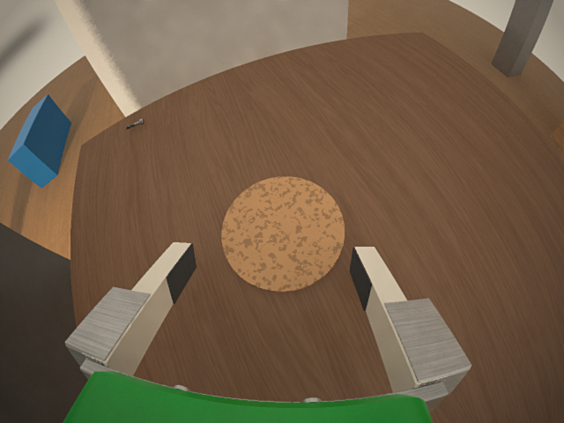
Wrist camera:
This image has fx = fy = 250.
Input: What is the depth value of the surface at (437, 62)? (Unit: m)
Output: It's about 0.277 metres away.
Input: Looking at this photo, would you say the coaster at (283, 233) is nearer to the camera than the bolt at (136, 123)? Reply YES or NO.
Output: YES
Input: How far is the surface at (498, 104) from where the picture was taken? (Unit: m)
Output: Depth: 0.231 metres.
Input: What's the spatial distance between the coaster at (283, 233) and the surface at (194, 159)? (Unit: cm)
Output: Approximately 11.7 centimetres.
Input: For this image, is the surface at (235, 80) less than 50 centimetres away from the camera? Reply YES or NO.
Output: YES
